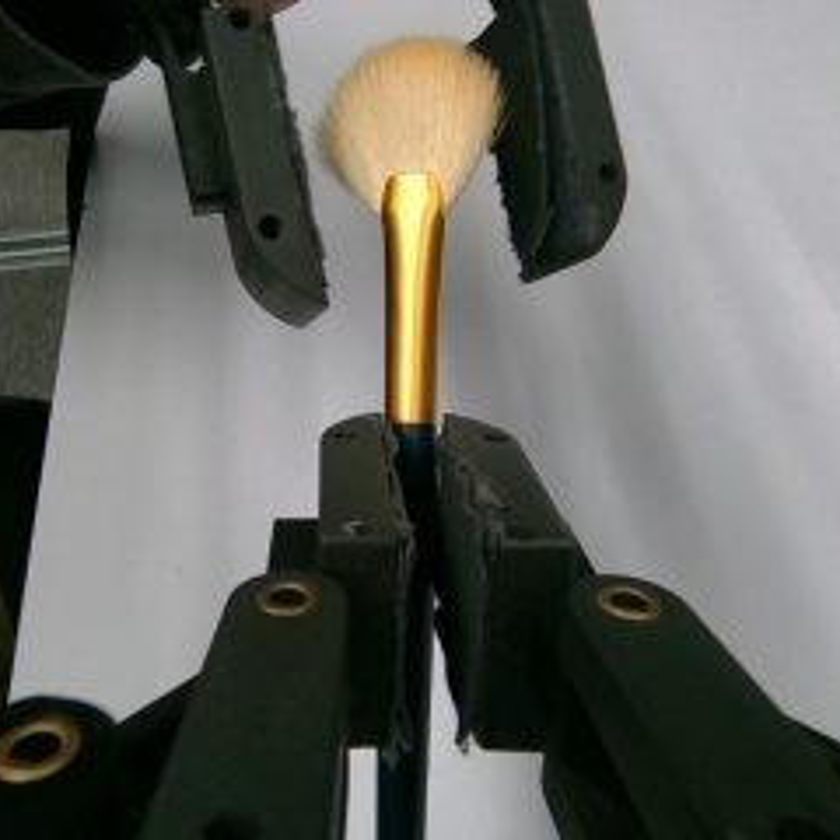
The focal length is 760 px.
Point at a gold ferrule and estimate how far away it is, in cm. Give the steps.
Location: (411, 194)
Edges: (413, 176), (413, 421)
Size in the image = 421 - 176 = 245 px
Actual size ≈ 3.0 cm
Distance from the camera = focal length · actual size / size in the image = 760 · 3.0 / 245 = 9.3 cm
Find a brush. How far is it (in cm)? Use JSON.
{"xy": [411, 120], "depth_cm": 9.3}
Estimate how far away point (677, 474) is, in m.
0.222
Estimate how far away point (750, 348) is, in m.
0.244
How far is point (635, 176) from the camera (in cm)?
29.4
